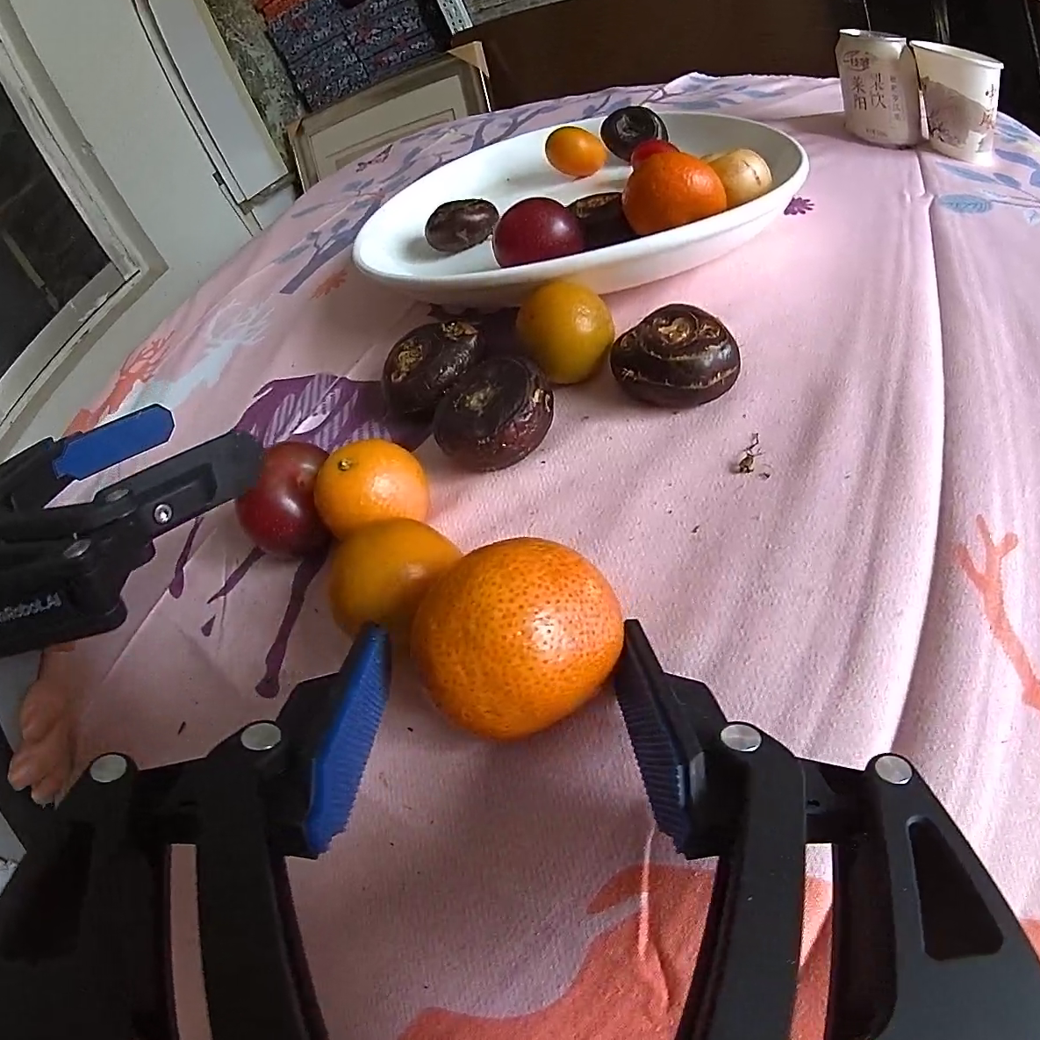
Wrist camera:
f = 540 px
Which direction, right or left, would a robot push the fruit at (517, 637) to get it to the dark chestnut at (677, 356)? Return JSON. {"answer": "right"}
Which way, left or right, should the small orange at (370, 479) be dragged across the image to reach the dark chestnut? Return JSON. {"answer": "right"}
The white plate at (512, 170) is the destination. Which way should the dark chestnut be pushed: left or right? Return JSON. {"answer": "left"}
